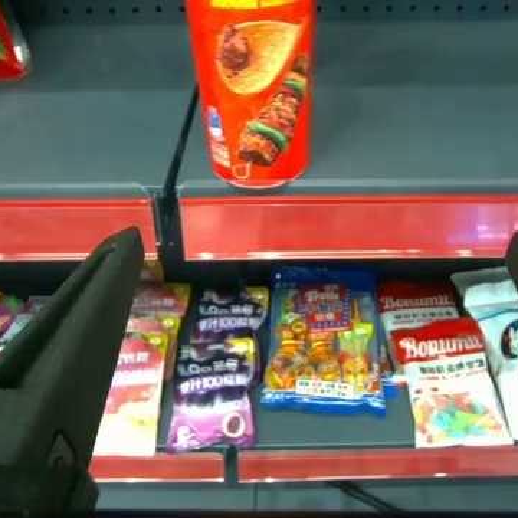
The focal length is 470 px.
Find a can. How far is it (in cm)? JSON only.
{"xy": [251, 33], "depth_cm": 22.9}
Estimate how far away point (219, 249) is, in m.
0.296
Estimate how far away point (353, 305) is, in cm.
69.5
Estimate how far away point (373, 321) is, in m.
0.681
